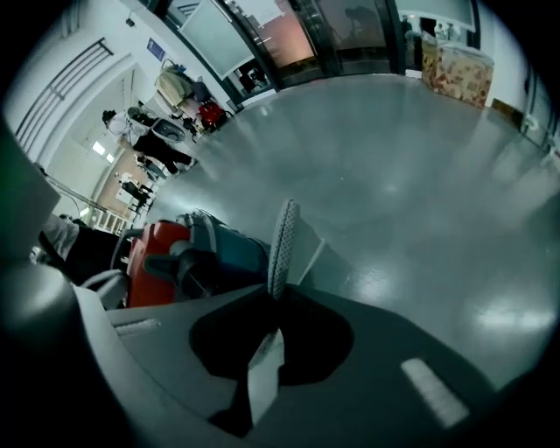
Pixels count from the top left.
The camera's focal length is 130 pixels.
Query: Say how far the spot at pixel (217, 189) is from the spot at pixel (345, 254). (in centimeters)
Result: About 91 centimeters apart.
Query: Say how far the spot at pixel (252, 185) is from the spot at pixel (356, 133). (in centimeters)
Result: About 63 centimeters apart.
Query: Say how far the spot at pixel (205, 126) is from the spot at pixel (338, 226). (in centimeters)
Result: About 250 centimeters apart.
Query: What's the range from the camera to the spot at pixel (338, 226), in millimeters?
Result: Maybe 430 millimeters.
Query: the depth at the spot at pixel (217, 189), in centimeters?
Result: Estimated at 91 centimeters.
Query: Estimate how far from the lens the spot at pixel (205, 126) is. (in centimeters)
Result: Around 175 centimeters.
